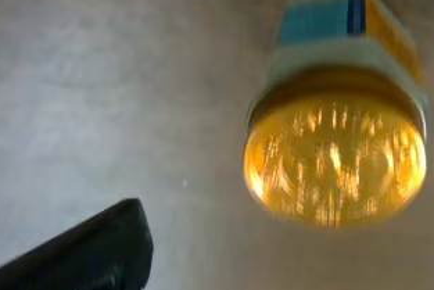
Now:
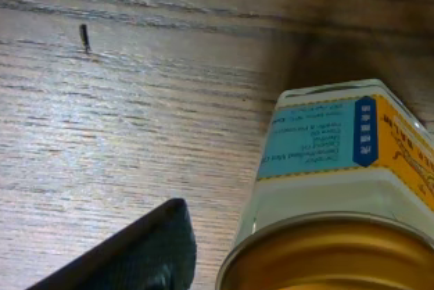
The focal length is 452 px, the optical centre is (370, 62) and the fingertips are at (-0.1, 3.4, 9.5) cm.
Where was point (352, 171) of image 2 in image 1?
[344, 39]
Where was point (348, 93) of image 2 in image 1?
out of view
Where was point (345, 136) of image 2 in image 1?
[341, 19]
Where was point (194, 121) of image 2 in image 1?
[219, 23]
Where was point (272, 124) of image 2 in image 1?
[284, 16]
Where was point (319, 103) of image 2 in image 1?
[320, 0]
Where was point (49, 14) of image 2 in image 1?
out of view
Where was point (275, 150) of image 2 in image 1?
[287, 30]
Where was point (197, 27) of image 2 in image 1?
out of view
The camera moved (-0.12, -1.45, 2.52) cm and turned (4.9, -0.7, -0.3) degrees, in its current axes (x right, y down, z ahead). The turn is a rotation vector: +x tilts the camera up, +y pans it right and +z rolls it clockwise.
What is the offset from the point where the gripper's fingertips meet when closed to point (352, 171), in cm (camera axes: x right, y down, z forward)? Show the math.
In image 1: (344, 39)
Lens distortion: small
Without the rotation = (344, 39) rotated by (-4.9, 0.7, 0.3) degrees = (350, 78)
Disparity in y = 78 - 171 = -93 px
Pixels from centre = 78 - 62 = 16 px
Depth = (focal length * move down - pixels from centre * move ahead) / disparity = (452 * (-1.45) - 16 * 2.52) / (-93) = (-655.4 - 40.32) / (-93) = -695.72 / (-93) = 7.5 cm
Right of the camera = (x - centre x) * depth / focal length = (352 - 370) * 7.5 / 452 = -0.3 cm
Down from the camera = (y - centre y) * depth / focal length = (171 - 62) * 7.5 / 452 = 1.8 cm
Offset = (right, down, depth) - fingertips = (-0.3, 1.8, 7.5) - (-0.1, 3.4, 9.5) = (-0.2, -1.6, -2.0) cm
Is that point where the fingertips would close? no
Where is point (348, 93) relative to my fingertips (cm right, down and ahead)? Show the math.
In image 1: out of view, so can't triangulate
Depth ~ 9.7 cm
Right of the camera = (x - centre x) * depth / focal length = (348 - 370) * 9.7 / 452 = -0.5 cm
Down from the camera = (y - centre y) * depth / focal length = (93 - 62) * 9.7 / 452 = 0.7 cm
Offset = (right, down, depth) - fingertips = (-0.5, 0.7, 9.7) - (-0.1, 3.4, 9.5) = (-0.4, -2.7, 0.2) cm
Is that point where the fingertips would close? no
